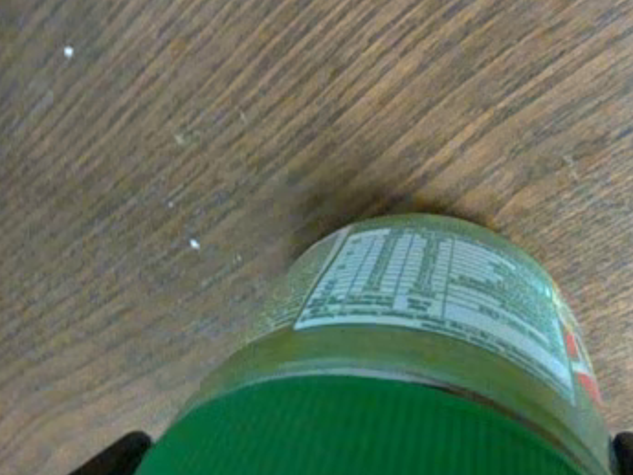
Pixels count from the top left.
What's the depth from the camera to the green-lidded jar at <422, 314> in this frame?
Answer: The green-lidded jar at <422, 314> sits about 8.5 cm away.
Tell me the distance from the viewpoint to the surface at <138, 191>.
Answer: Approximately 14.5 cm.
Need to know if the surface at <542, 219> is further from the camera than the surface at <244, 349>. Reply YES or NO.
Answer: YES.
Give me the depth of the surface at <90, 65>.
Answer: Its depth is about 13.7 cm.
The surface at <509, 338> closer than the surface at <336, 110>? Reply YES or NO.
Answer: YES.
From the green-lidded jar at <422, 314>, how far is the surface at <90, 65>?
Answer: approx 9.7 cm
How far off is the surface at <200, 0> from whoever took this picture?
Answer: Depth: 12.4 cm.
